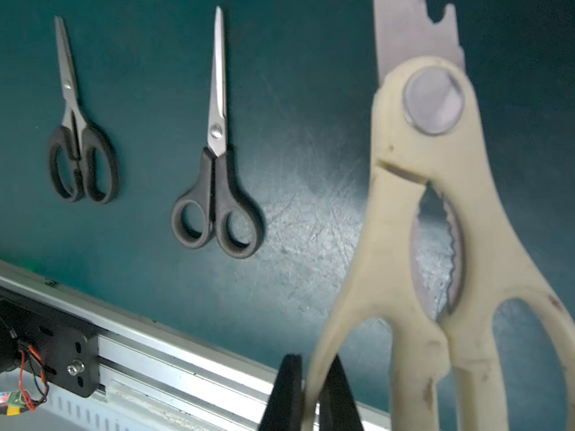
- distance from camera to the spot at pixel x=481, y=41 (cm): 14.2
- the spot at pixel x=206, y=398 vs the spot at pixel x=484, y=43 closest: spot at pixel x=484, y=43
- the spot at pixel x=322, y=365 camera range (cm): 7.5
